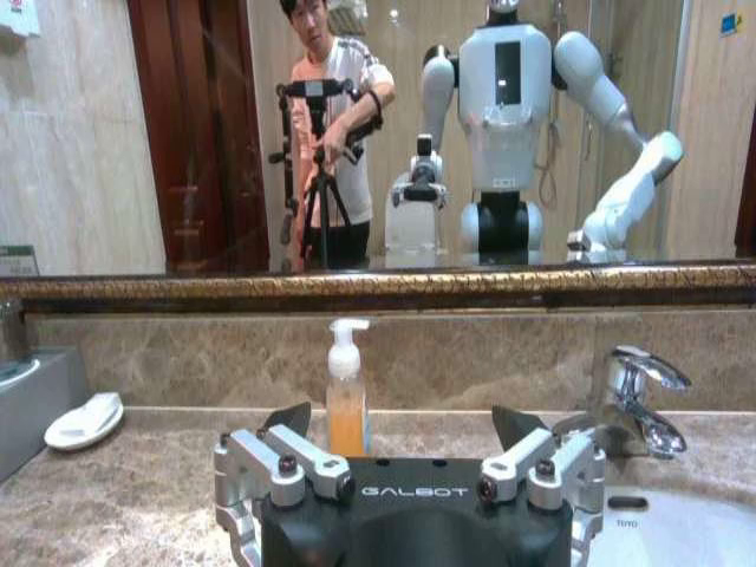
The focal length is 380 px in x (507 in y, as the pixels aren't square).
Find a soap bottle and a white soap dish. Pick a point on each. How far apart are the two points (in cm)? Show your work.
Soap bottle: at (345, 395), depth: about 48.3 cm
White soap dish: at (79, 428), depth: about 57.0 cm
Offset across the image: about 41.0 cm
Depth offset = 57.0 - 48.3 = 8.7 cm
Distance = sqrt(offset across the image^2 + depth offset^2) = sqrt(41.0^2 + 8.7^2) = 41.9 cm
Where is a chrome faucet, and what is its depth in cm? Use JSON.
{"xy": [629, 430], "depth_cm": 46.1}
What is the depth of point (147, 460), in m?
0.539
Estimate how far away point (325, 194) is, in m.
1.580
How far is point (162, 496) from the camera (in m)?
0.480
